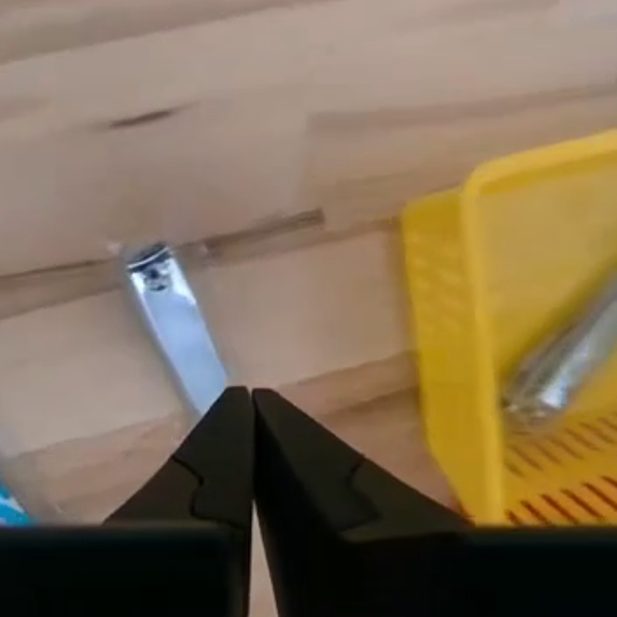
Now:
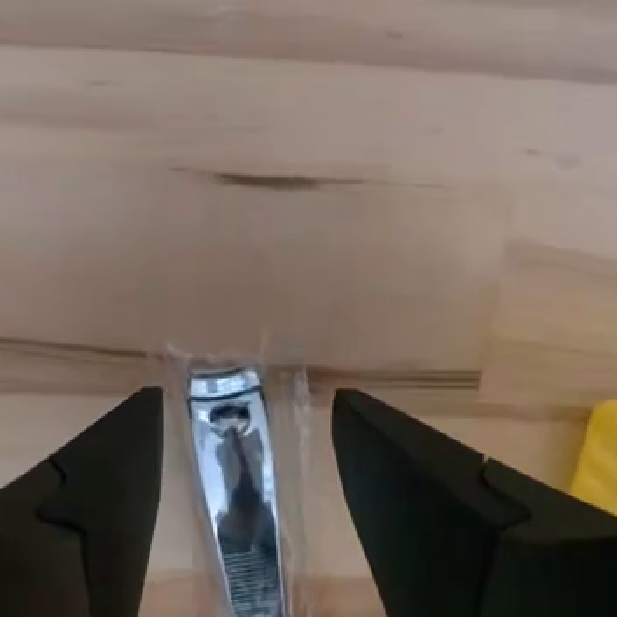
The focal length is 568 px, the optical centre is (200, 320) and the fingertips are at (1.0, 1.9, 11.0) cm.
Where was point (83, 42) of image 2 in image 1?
out of view
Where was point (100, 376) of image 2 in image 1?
[66, 286]
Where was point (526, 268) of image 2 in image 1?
[328, 131]
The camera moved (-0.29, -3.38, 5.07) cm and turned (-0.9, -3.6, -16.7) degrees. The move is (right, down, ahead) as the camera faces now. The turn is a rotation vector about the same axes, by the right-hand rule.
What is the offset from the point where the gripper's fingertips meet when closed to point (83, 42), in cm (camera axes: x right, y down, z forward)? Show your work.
In image 1: out of view, so can't triangulate
Estimated depth ≈ 9.9 cm
Right of the camera = (x - centre x) * depth / focal length = (83 - 200) * 9.9 / 568 = -2.0 cm
Down from the camera = (y - centre y) * depth / focal length = (42 - 320) * 9.9 / 568 = -4.8 cm
From the fingertips = (right, down, depth) - fingertips = (-2.0, -4.8, 9.9) - (1.0, 1.9, 11.0) = (-3.0, -6.7, -1.1) cm
If I closed now, would that point be between the fingertips? no
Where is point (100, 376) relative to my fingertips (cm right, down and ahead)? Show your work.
In image 1: (66, 286)
Lens distortion: small
With the camera's turn undone = (66, 286) rotated by (0.9, 3.6, 16.7) degrees = (119, 246)
Disparity in y = 246 - 376 = -130 px
Pixels from centre = 246 - 320 = -74 px
Depth = (focal length * move down - pixels from centre * move ahead) / disparity = (568 * (-3.38) - (-74) * 5.07) / (-130) = (-1919.84 - (-375.18)) / (-130) = -1544.66 / (-130) = 11.9 cm
Right of the camera = (x - centre x) * depth / focal length = (100 - 200) * 11.9 / 568 = -2.1 cm
Down from the camera = (y - centre y) * depth / focal length = (376 - 320) * 11.9 / 568 = 1.2 cm
From the fingertips = (right, down, depth) - fingertips = (-2.1, 1.2, 11.9) - (1.0, 1.9, 11.0) = (-3.1, -0.7, 0.9) cm
If I closed now, would that point be between the fingertips? maybe
